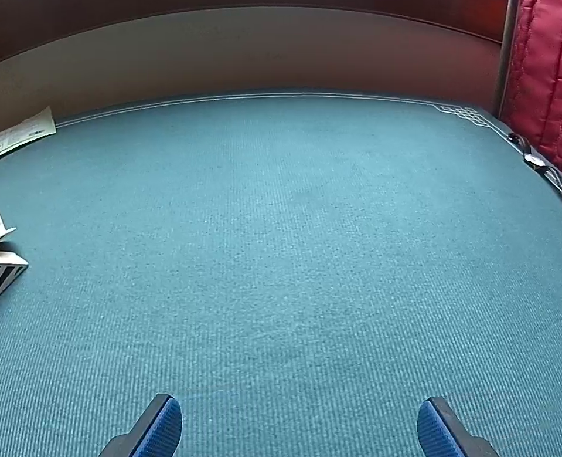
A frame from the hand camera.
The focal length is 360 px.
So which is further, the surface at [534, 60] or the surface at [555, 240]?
the surface at [534, 60]
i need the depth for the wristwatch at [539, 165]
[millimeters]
approx. 353mm
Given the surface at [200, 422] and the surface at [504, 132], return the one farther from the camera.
the surface at [504, 132]
